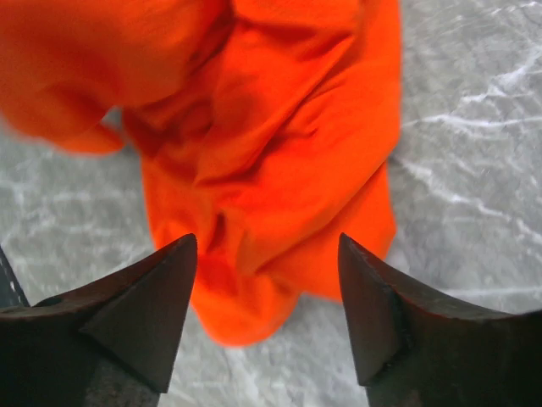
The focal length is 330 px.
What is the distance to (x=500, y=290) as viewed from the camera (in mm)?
196

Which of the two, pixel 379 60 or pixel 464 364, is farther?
pixel 379 60

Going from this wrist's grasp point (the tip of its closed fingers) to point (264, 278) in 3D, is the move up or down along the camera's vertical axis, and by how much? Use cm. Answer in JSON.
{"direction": "down", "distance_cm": 2.4}

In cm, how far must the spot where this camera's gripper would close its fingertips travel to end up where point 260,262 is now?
2.0

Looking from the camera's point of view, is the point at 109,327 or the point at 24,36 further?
the point at 24,36

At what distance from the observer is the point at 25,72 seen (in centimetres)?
11.1

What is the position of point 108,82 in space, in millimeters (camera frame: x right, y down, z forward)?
(-64, -45, 126)

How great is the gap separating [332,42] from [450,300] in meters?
0.124

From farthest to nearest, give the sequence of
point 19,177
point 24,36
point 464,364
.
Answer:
point 19,177, point 24,36, point 464,364

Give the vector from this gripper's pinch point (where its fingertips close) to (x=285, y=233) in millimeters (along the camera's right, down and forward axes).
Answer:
(9, -4, 5)

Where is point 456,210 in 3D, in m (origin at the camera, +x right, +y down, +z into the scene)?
(0.106, 0.005, 0.197)

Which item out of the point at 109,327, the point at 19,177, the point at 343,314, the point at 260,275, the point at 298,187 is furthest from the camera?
the point at 19,177

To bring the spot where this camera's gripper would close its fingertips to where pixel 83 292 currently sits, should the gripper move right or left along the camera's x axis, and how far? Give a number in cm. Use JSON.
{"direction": "left", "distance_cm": 4.4}

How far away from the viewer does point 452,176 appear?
0.196m

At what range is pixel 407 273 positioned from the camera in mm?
210

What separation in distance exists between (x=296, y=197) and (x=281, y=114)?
4.1cm

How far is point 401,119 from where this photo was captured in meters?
0.199

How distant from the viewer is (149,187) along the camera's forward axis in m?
0.234

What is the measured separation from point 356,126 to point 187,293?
0.105 meters

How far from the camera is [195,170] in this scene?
20.4cm

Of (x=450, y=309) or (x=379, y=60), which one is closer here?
(x=450, y=309)

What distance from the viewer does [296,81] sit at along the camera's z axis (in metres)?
0.161

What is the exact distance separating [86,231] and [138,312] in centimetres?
22.5

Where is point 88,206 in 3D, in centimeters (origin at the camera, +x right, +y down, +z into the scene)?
(-15.5, 0.4, 27.1)

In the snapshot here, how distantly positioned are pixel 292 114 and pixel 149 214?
0.130m

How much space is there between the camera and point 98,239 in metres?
0.273
